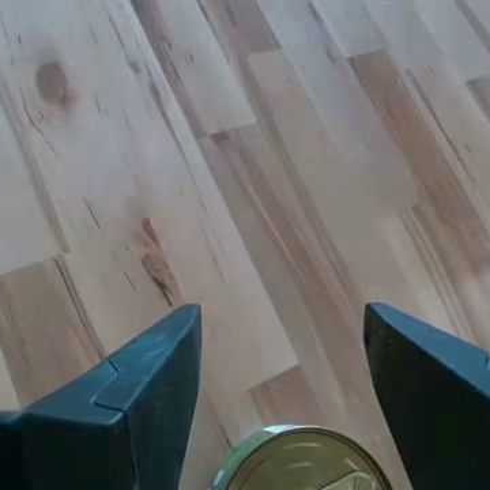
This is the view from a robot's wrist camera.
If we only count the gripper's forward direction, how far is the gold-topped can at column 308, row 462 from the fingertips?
5.1cm

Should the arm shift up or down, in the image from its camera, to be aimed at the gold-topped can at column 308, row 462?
down

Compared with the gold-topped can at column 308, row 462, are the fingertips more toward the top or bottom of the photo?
top

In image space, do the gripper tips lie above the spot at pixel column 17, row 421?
yes

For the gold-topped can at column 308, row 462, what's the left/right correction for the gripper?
1.5cm right

